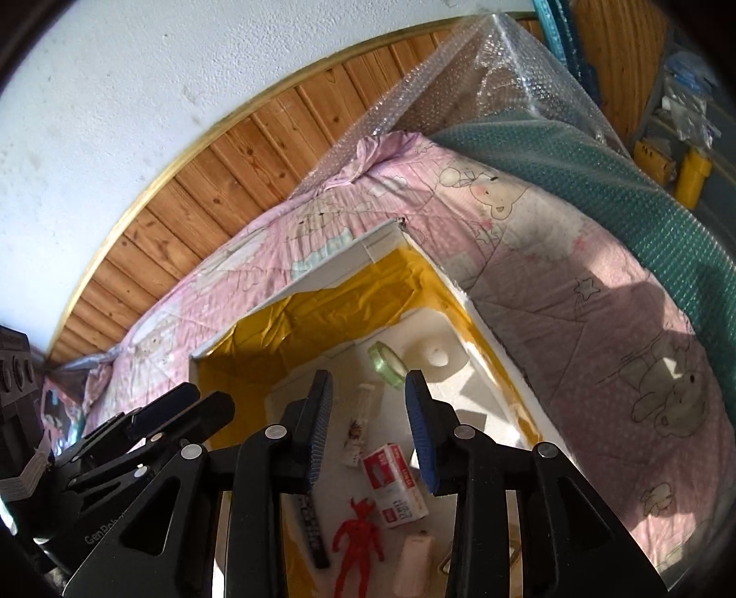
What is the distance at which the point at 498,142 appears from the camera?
0.396 m

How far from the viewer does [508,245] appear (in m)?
0.284

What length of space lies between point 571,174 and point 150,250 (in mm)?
790

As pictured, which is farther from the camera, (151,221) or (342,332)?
(151,221)

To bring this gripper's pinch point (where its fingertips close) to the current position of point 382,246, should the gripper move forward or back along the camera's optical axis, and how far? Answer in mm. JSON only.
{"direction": "forward", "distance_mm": 86}

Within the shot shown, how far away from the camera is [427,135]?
0.481m

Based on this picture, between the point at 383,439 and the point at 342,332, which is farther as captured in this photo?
the point at 342,332

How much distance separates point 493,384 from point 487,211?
21.1 cm

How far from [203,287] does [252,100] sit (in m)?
0.380

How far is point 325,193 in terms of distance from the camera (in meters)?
0.505

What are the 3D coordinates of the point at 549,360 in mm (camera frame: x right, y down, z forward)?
(164, 49, 210)

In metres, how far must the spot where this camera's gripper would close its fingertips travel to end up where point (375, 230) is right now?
0.118

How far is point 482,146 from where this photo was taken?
0.405m

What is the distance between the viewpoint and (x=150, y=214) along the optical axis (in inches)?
16.81

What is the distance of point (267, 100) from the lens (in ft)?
1.200

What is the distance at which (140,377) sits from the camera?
1.594 feet

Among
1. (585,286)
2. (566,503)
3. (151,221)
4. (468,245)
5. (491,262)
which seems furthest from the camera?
(151,221)

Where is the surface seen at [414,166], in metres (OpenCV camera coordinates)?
(0.080, -0.219, 0.406)

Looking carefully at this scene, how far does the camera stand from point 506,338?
23.9 cm

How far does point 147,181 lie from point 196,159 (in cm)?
11.3

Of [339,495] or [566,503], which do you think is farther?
[339,495]

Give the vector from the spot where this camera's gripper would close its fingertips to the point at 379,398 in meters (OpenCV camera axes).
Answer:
(0.013, 0.052, 0.132)

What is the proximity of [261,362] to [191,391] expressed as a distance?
0.333 ft

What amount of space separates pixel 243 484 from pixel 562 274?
30.5cm

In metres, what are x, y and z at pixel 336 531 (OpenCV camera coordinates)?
(-0.026, 0.206, 0.197)

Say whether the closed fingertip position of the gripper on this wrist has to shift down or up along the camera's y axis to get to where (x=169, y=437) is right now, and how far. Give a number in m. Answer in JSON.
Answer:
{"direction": "down", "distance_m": 0.021}

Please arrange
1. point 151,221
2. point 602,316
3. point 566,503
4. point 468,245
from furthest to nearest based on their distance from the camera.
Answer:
1. point 151,221
2. point 468,245
3. point 602,316
4. point 566,503
